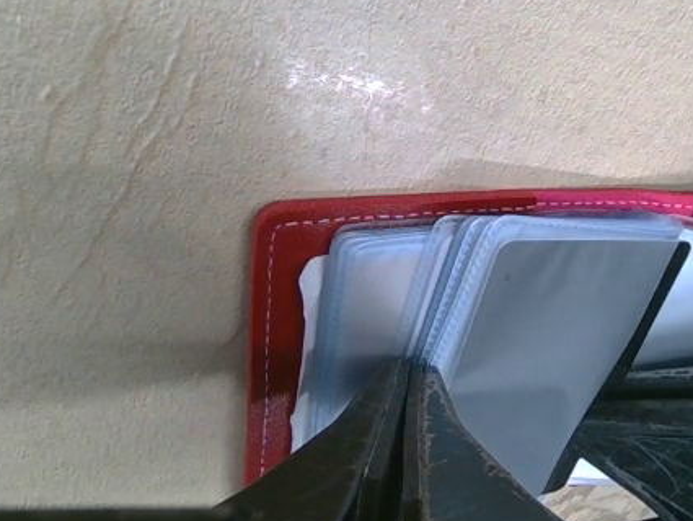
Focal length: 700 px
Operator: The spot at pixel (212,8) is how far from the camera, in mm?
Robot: 104 millimetres
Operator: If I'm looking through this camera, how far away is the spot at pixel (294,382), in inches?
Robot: 6.0 inches
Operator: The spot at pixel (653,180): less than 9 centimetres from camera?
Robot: Nope
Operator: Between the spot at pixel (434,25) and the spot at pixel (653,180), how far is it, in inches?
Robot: 2.8 inches
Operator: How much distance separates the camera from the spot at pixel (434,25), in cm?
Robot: 11.5 centimetres
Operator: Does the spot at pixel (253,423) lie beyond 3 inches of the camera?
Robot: Yep
